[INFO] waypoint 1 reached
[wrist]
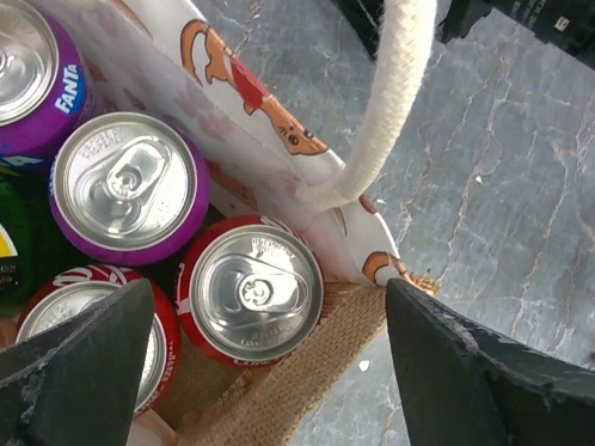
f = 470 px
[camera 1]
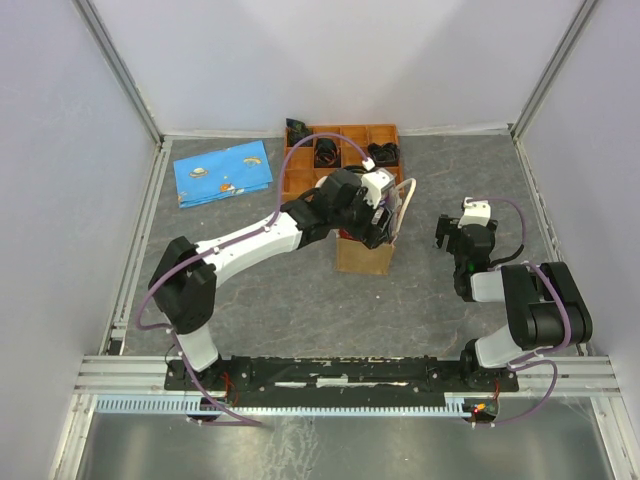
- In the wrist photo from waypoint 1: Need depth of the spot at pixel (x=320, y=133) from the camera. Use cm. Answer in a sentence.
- The spot at pixel (x=320, y=133) lies at roughly 31.7 centimeters from the camera.
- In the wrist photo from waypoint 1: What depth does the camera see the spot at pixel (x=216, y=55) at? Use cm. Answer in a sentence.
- The camera's distance to the spot at pixel (x=216, y=55) comes out to 15.5 centimeters.
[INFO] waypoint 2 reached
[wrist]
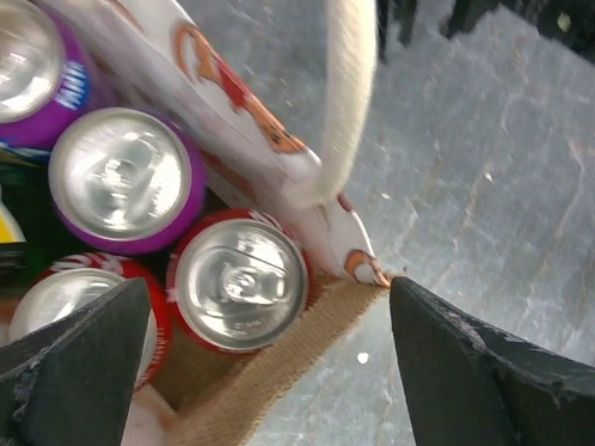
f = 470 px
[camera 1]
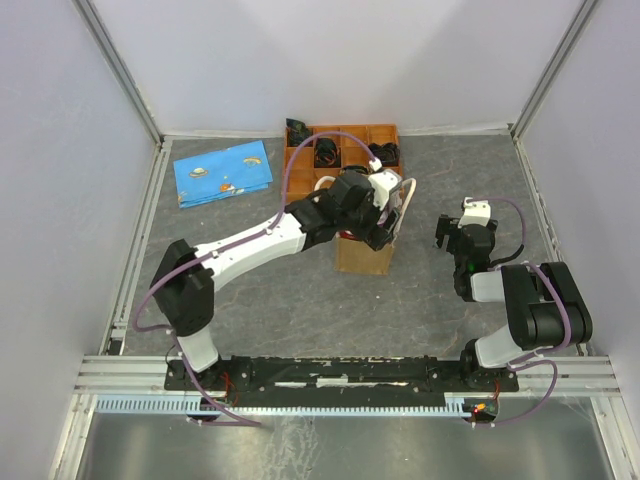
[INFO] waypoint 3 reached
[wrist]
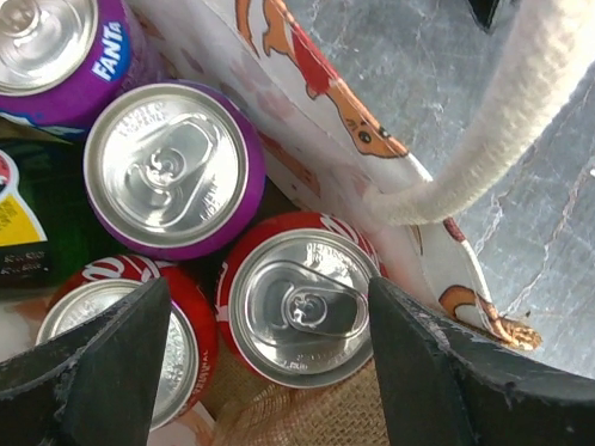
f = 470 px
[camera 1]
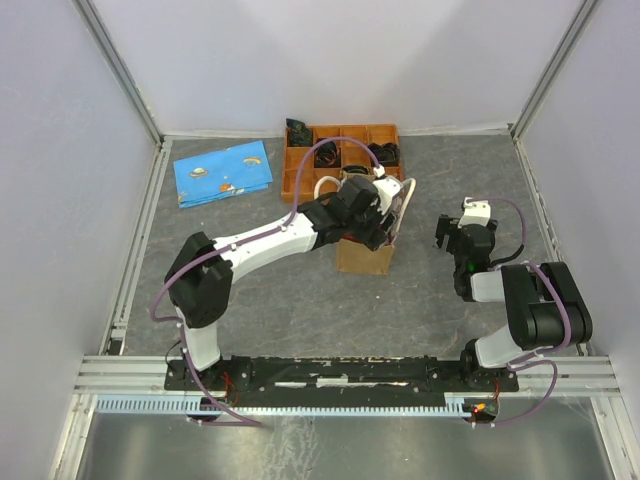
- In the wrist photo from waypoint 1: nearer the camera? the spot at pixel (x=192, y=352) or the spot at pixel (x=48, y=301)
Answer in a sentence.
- Checking the spot at pixel (x=192, y=352) against the spot at pixel (x=48, y=301), the one with less depth is the spot at pixel (x=48, y=301).
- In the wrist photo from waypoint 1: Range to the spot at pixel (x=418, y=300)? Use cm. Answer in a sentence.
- The z-distance from the camera to the spot at pixel (x=418, y=300) is 12.1 centimeters.
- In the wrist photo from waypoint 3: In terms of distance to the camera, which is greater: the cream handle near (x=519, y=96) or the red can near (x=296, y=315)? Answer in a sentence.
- Depth comparison of the cream handle near (x=519, y=96) and the red can near (x=296, y=315): the farther is the red can.
